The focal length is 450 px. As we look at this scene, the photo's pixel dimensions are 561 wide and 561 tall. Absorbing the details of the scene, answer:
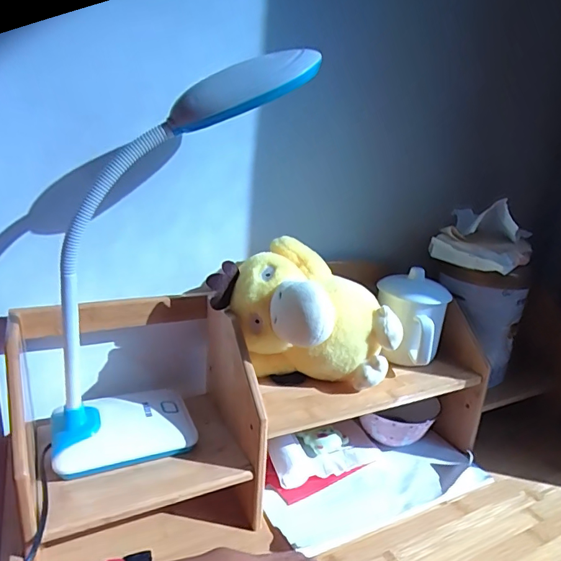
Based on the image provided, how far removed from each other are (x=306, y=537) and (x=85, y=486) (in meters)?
0.24

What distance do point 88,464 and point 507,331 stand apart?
0.57 meters

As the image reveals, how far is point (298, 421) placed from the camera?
0.48 metres

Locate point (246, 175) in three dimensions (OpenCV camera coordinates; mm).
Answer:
(-44, -132, 566)

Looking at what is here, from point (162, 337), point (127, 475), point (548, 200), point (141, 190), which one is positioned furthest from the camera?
point (548, 200)

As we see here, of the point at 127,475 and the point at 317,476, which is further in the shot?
the point at 317,476

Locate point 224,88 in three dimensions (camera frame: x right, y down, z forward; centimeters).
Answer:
(-5.6, -19.3, 44.9)

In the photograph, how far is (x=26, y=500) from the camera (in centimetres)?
35.5

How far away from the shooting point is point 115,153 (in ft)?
1.48

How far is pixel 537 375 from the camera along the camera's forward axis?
722mm

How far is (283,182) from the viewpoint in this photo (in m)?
0.63

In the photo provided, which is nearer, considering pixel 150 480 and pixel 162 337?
pixel 150 480

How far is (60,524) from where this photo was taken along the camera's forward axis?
38.6 cm

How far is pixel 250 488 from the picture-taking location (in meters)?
0.47

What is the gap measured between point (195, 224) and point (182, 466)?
0.29 m

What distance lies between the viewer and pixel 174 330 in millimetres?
557

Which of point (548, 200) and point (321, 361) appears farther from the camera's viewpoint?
point (548, 200)

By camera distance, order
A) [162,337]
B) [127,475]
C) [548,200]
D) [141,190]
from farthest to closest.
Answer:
1. [548,200]
2. [162,337]
3. [141,190]
4. [127,475]

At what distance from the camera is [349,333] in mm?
509

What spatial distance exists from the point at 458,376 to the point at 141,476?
0.42m

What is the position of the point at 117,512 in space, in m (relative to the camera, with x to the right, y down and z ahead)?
(-0.147, 0.210, 0.405)

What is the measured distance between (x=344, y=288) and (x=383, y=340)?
77 millimetres

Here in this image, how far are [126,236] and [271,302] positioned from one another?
0.705ft
